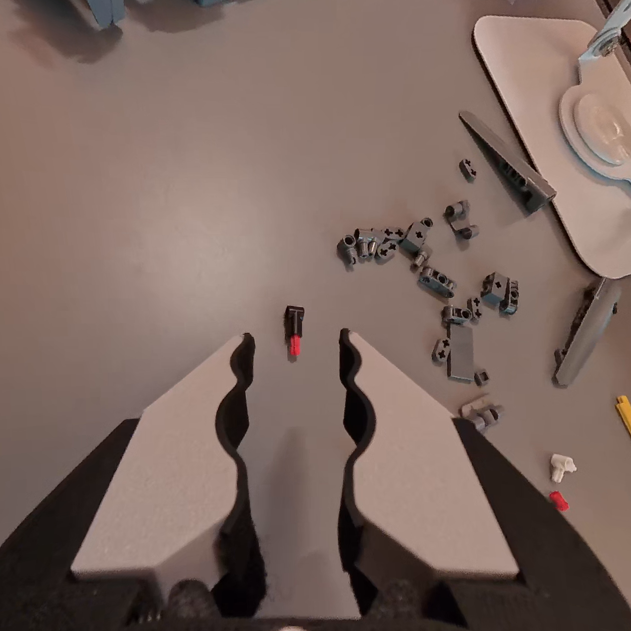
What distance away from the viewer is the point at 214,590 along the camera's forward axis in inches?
5.72

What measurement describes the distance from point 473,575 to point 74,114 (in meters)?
0.242

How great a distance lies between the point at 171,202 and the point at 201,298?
5.1cm

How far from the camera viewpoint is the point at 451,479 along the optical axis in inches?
2.97

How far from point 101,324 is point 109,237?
0.042 m

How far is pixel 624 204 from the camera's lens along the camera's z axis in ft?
1.124

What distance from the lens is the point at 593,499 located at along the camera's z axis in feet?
0.760

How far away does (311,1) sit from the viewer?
29.5 centimetres

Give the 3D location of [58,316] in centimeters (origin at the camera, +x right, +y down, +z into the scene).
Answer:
(-10.9, 0.2, 16.5)

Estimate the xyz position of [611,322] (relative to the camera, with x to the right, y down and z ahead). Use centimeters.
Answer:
(20.5, 0.9, 29.4)

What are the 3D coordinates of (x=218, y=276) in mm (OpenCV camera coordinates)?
(-49, -17, 199)

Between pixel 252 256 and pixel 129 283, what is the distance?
0.061 meters

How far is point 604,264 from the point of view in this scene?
30.8 cm

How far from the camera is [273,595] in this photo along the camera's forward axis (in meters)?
0.152

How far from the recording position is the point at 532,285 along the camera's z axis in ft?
0.913

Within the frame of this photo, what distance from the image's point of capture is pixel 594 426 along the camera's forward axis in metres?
0.253
